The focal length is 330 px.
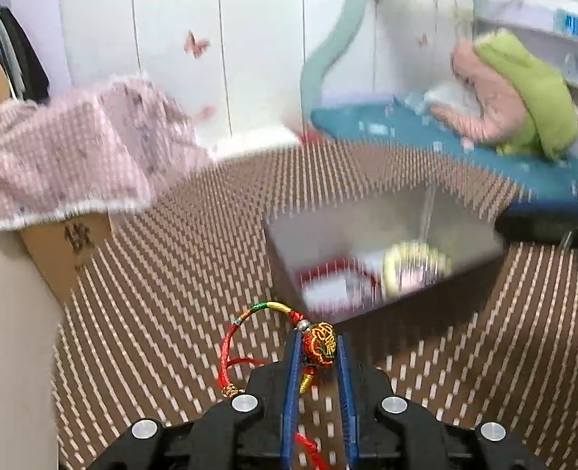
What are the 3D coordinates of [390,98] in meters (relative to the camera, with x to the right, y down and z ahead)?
(0.555, -0.785, 1.670)

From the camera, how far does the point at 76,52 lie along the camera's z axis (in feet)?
3.526

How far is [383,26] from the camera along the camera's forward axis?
1.413 m

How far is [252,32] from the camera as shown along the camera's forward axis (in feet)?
4.305

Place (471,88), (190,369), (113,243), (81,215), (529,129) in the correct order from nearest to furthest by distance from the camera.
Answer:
(190,369) < (113,243) < (81,215) < (529,129) < (471,88)

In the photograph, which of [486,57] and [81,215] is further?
[486,57]

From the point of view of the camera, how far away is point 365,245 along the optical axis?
10.00 inches

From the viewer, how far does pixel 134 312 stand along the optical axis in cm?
25.0

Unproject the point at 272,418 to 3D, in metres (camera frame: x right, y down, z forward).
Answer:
(-0.005, 0.046, 0.072)

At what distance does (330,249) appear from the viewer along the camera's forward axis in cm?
24.5

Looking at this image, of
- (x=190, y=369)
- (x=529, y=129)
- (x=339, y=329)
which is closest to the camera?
(x=339, y=329)

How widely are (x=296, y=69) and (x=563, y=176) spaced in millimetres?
1321

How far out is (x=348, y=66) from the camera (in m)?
1.515

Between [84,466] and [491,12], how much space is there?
7.527 ft

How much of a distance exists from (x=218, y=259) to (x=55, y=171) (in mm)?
782

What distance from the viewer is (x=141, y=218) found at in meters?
0.370

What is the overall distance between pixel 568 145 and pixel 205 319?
1.529m

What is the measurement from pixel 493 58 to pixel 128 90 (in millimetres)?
1454

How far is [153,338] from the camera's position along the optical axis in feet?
0.737

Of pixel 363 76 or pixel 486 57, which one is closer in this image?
pixel 486 57

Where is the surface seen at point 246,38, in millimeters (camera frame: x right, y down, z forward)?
(-217, -927, 1322)

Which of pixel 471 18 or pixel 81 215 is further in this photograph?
pixel 471 18

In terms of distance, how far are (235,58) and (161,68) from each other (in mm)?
348
